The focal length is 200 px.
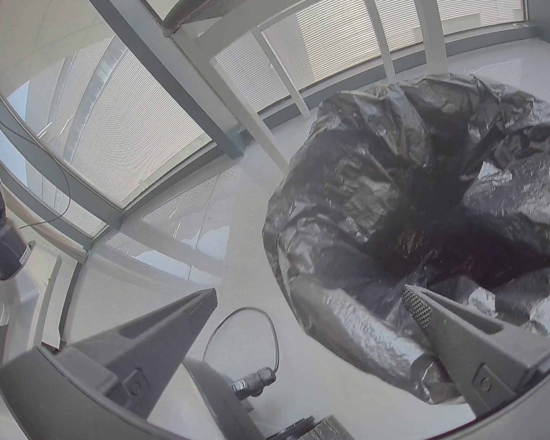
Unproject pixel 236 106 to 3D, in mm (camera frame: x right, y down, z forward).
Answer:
(-70, -188, 302)

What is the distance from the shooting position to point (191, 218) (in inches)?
30.20

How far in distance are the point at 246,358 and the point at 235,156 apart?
702 millimetres

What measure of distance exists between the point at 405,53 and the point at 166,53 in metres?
0.84

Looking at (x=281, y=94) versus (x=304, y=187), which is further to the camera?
(x=281, y=94)

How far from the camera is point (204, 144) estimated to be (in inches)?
36.16

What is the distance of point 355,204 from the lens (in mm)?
153

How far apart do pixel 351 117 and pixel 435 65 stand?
217 mm

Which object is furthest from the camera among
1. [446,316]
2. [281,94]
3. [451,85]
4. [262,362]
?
[281,94]

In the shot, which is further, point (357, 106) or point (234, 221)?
point (234, 221)

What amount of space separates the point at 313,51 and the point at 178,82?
18.96 inches

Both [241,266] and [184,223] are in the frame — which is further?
[184,223]

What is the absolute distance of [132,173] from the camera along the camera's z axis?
1.11 meters

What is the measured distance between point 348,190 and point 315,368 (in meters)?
0.30

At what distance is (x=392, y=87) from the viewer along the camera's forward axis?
0.452 feet

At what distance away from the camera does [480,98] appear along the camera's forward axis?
0.289 ft

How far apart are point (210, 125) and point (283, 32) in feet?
1.39

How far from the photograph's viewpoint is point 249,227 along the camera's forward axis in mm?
541

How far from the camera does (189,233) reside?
71.6 cm

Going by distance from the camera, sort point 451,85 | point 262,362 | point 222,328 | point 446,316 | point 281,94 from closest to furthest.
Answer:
1. point 446,316
2. point 451,85
3. point 262,362
4. point 222,328
5. point 281,94

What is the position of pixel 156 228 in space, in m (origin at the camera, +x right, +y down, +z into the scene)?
(-0.603, 0.053, 0.943)

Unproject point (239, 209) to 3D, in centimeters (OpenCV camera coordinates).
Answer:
(-11.1, -3.1, 61.0)

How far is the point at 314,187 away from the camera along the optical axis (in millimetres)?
143
